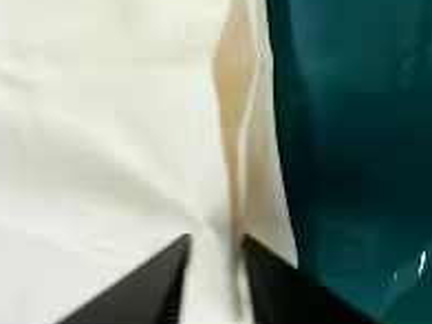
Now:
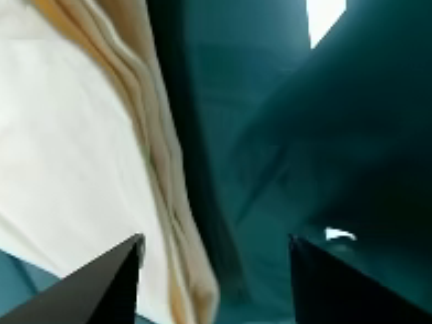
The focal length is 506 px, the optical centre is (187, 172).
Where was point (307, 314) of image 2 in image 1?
on the gripper
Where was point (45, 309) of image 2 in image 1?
on the gripper
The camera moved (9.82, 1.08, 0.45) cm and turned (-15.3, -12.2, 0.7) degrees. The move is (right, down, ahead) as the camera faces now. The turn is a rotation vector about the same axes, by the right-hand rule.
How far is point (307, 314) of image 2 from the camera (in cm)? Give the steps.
In image 1: it moves with the camera, so can't triangulate
Depth by eye ≈ 14.9 cm
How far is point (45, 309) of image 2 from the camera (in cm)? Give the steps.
In image 1: it moves with the camera, so can't triangulate
Depth by eye ≈ 11.2 cm
